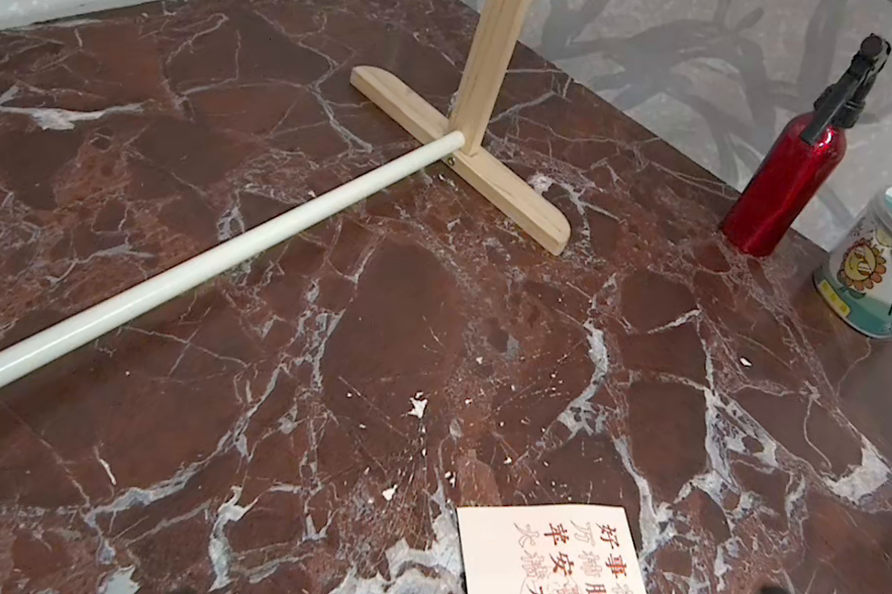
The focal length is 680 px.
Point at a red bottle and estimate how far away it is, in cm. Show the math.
Pixel: (806, 154)
Edges: (735, 247), (887, 44)
Apparent size = √((887 − 735)² + (247 − 44)²) = 254 px
Real size ≈ 18.7 cm
Distance from the camera = focal length × real size ÷ apparent size = 680 × 18.7 ÷ 254 = 50.1 cm
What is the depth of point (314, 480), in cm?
32.5
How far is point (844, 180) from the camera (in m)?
0.659
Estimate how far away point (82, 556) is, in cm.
27.4
